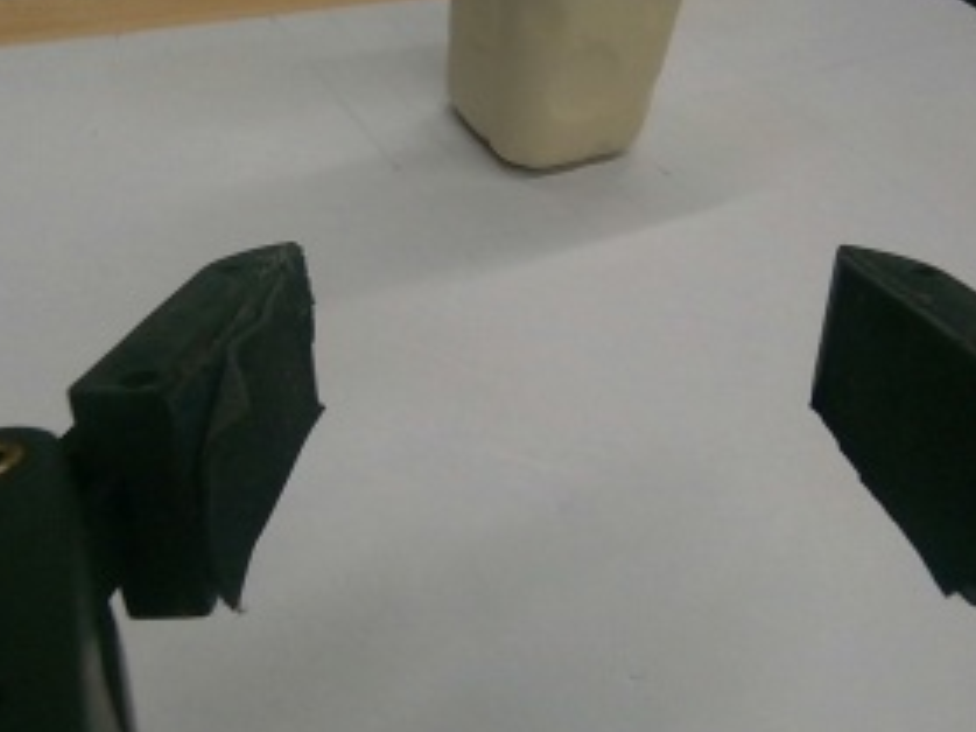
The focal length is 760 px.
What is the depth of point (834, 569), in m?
0.24
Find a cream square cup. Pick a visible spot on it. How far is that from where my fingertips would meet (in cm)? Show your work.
Where the fingertips would meet: pixel (566, 310), depth ≈ 10.8 cm
Cream square cup: pixel (564, 1), depth ≈ 29.0 cm
Forward = object depth − fingertip depth = 29.0 − 10.8 = 18.2 cm
Right of the fingertips ≈ 0.8 cm
Down from the fingertips ≈ -12.6 cm
Total distance = √(forward² + right² + down²) = √(18.2² + 0.8² + (-12.6)²) = 22.2 cm
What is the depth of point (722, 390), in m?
0.28
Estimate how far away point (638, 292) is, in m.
0.31
